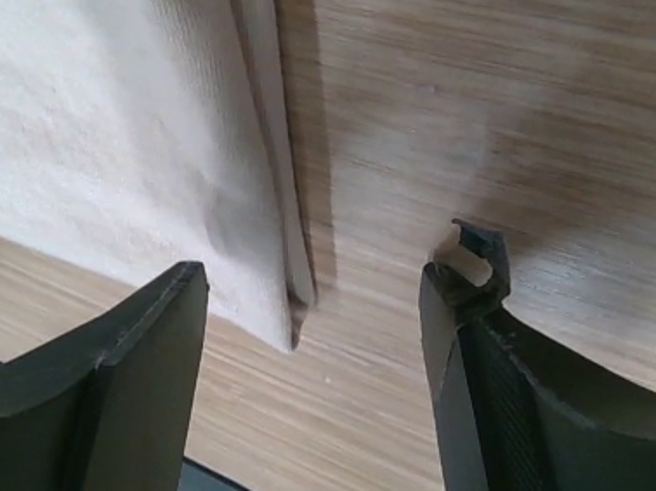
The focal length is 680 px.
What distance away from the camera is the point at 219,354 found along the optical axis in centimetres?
23.9

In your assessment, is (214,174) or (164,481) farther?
(214,174)

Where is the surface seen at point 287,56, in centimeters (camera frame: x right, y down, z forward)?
(-0.8, -3.5, 12.4)

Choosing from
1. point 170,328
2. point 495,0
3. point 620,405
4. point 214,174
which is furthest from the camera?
point 214,174

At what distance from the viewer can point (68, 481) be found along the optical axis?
2.92 inches

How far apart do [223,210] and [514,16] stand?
2.94 inches

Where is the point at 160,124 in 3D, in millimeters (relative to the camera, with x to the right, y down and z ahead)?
(-34, -25, 137)

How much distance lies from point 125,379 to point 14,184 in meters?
0.112

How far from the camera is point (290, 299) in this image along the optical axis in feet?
0.580

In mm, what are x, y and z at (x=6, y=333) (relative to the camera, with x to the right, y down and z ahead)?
(-166, 45, 351)

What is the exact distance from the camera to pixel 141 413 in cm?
10.1

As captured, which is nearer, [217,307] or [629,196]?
[629,196]

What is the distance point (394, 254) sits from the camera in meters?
0.152

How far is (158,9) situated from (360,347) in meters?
0.111

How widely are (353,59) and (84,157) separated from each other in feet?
0.254

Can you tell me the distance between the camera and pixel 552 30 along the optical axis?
0.097 m

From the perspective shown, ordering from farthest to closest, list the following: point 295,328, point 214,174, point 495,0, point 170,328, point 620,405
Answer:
point 295,328
point 214,174
point 170,328
point 495,0
point 620,405

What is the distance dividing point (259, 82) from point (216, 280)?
6.1 centimetres

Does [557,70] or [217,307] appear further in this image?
[217,307]

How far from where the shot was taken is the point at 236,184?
140 millimetres

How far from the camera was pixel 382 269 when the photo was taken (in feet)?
0.522

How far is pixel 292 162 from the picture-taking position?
145 mm
